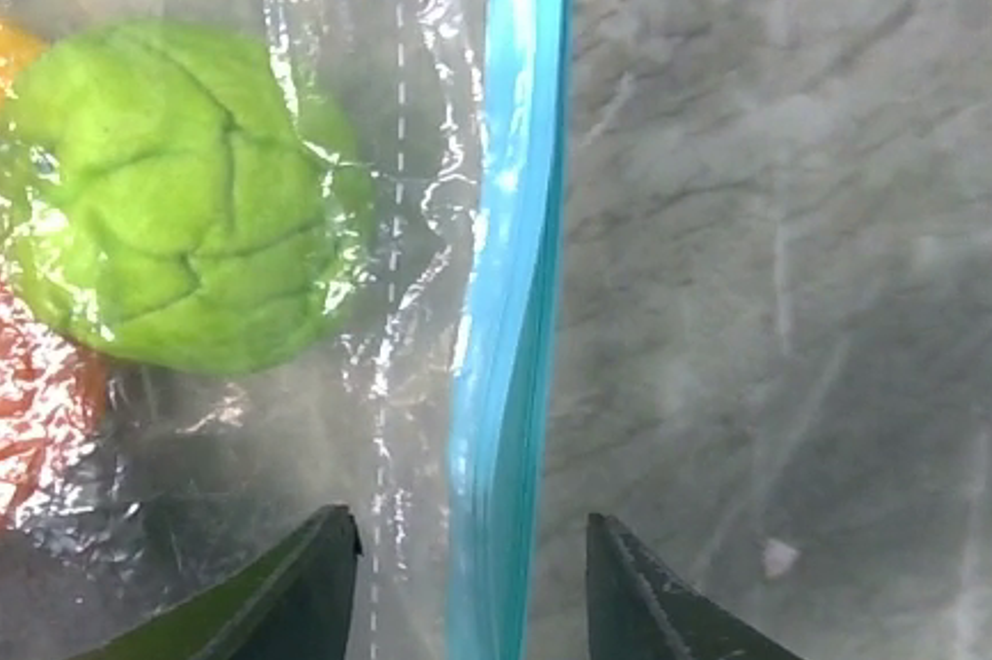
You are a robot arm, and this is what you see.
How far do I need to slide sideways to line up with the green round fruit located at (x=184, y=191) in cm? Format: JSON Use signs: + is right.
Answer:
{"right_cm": -4.7}
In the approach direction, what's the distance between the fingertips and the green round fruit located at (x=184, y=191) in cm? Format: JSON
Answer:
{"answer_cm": 4.1}
